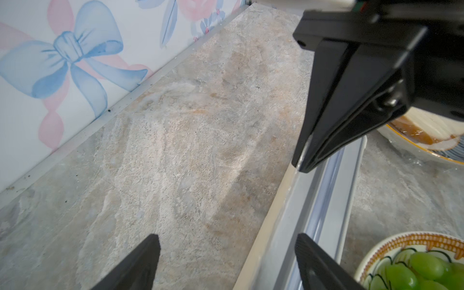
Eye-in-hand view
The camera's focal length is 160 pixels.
State whether the round ceramic plate at x=395, y=249 appears left or right of the gripper.
Options: right | left
Answer: right
how far is the round ceramic plate at x=395, y=249 off the gripper line vertically in the hand cam
Options: up 5.6 centimetres | down 5.6 centimetres
Answer: down 5.6 centimetres
